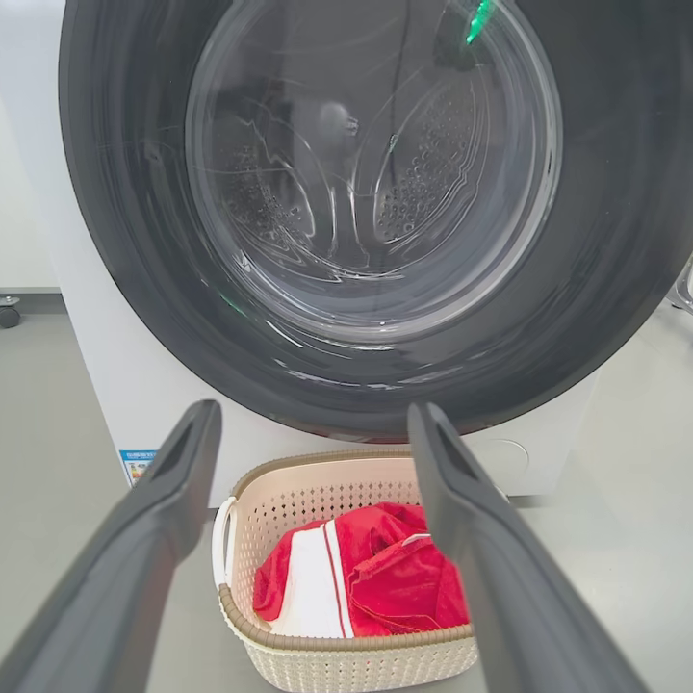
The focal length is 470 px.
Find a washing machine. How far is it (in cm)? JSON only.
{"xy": [376, 191], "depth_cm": 45.5}
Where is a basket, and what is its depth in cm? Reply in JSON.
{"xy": [295, 492], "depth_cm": 55.4}
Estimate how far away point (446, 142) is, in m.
0.42
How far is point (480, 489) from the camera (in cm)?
7.6
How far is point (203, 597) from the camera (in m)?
0.54
